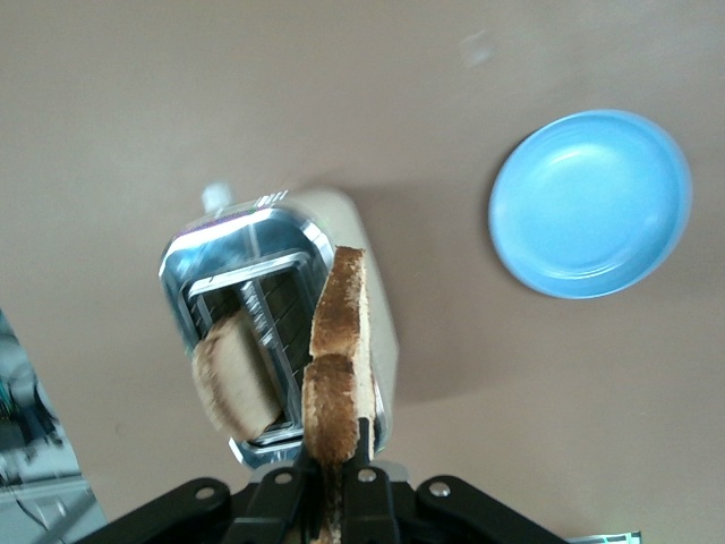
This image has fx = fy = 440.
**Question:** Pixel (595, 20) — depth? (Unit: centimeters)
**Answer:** 43.6 cm

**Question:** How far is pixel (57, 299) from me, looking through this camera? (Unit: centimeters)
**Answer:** 58.1 cm

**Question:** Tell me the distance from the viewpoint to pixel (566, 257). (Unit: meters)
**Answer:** 0.491 m

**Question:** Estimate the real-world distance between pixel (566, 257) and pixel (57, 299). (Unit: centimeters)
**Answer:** 64.7 cm

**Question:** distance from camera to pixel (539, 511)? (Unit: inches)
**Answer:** 23.4 in

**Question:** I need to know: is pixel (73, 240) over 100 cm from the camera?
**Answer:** Nope

